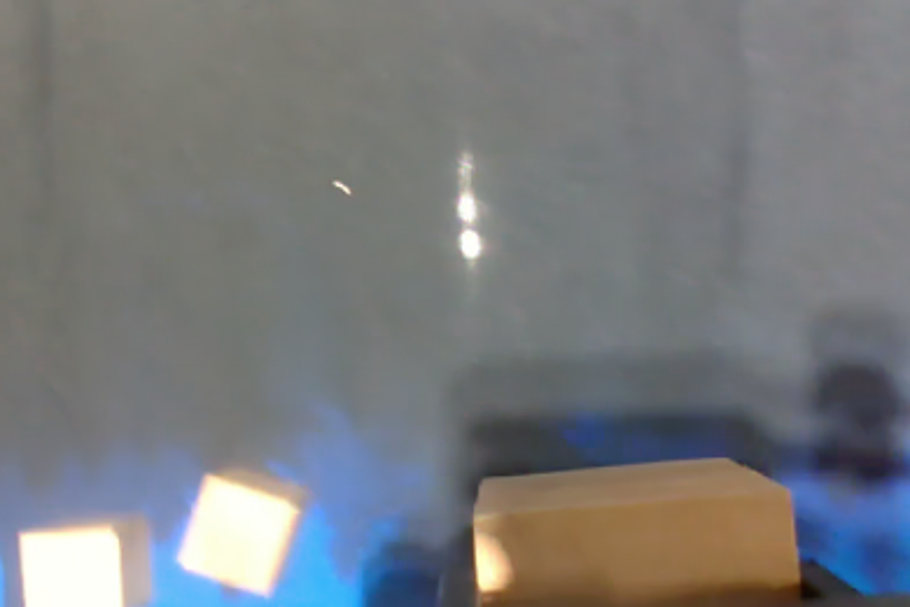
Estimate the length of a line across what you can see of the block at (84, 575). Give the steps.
Real size ≈ 3.9 cm
Endpoints: (24, 582), (149, 568)
Apparent size = √((149 - 24)² + (582 - 568)²) = 126 px
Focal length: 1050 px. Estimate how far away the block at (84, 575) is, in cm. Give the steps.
Depth = focal length × real size / apparent size = 1050 × 3.9 / 126 = 32.5 cm
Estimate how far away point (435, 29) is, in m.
0.347
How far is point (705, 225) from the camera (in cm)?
34.6
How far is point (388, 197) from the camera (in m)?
0.351
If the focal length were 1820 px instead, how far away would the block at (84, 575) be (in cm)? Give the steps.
Depth = focal length × real size / apparent size = 1820 × 3.9 / 126 = 56.3 cm
